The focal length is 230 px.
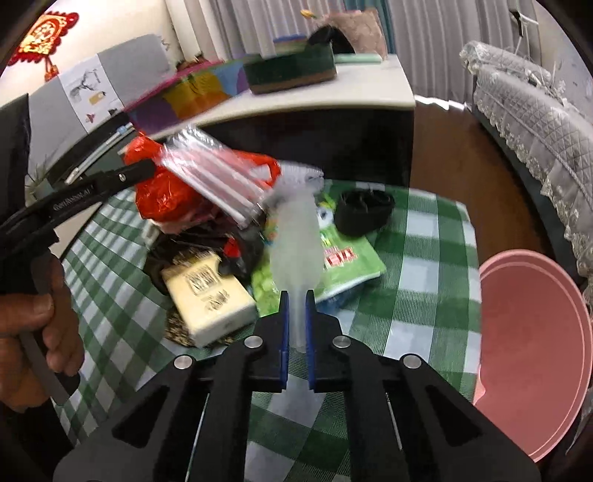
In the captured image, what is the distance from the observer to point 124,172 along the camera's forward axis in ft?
0.422

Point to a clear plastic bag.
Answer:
(297, 237)

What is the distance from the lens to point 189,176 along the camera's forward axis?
164 millimetres

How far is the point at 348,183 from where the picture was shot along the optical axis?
25.0 centimetres

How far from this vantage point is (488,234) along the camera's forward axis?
1.637 feet

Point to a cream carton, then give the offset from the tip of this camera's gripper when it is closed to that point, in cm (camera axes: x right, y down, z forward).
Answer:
(208, 293), offset (-6.6, 0.0, 2.8)

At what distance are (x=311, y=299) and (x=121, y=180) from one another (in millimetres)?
158

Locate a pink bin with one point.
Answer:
(534, 334)

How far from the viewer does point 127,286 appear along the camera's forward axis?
228 mm

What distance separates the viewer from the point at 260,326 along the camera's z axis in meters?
0.090

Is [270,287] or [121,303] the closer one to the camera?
[270,287]

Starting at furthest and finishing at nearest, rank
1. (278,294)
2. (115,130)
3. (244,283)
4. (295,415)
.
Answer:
(115,130) > (244,283) > (278,294) > (295,415)

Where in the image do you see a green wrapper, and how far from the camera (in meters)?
(334, 260), 0.166 meters

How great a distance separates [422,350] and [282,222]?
14.8cm

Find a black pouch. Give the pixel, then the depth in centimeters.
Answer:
(363, 211), 16.8 centimeters

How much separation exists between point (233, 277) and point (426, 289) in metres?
0.152

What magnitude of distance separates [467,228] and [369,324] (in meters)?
0.141

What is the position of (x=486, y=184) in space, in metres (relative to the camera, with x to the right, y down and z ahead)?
(0.731, -0.230, 0.628)

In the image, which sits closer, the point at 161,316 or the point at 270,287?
the point at 270,287

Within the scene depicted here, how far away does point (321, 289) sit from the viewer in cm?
14.9

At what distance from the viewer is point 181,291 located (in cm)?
15.7

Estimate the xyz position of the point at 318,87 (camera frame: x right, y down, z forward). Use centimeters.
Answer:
(2.9, -20.7, 25.0)
